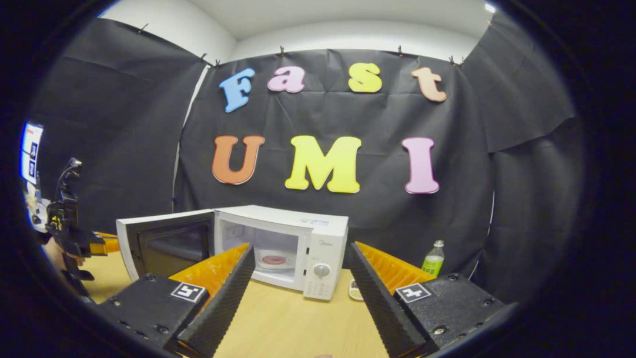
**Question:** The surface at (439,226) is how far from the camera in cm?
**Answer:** That's 70.7 centimeters.

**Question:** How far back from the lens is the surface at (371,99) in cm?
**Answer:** Its depth is about 87.4 centimeters.

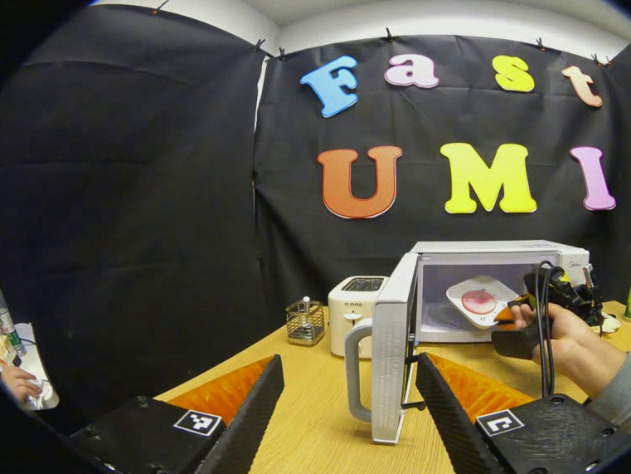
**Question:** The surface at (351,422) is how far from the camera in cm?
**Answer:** That's 28.3 centimeters.

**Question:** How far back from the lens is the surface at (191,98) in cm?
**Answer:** Its depth is about 76.9 centimeters.

